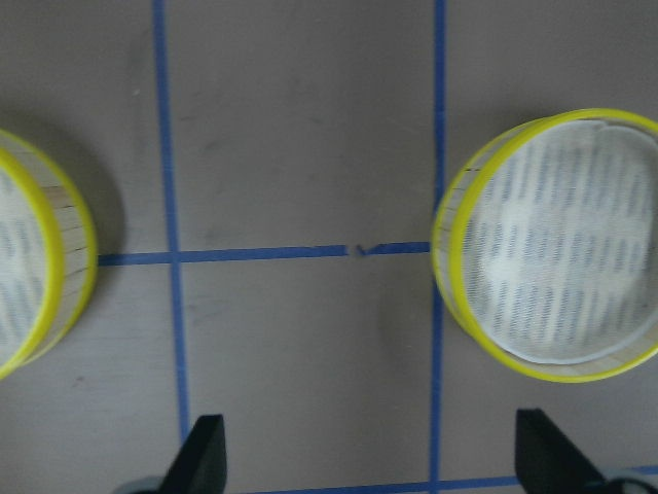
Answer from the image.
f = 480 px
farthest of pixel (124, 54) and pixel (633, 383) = Pixel (633, 383).
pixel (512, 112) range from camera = 16.6 inches.
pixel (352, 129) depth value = 16.4 inches.
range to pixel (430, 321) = 17.6 inches.
